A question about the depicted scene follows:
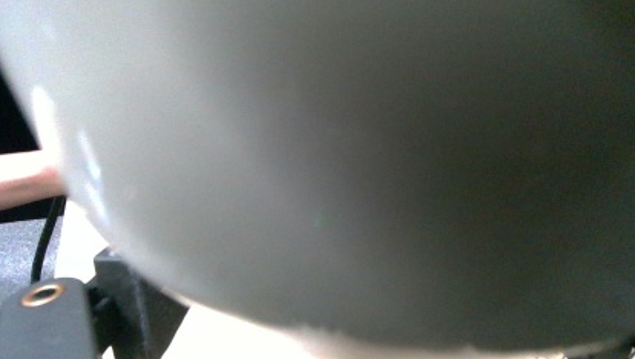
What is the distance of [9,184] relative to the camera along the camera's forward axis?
0.33 metres

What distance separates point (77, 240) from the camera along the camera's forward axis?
1.020 feet

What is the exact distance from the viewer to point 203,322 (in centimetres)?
23.3

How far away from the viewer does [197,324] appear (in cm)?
23.2

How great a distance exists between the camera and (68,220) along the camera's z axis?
13.28 inches

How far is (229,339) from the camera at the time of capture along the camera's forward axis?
0.22 meters
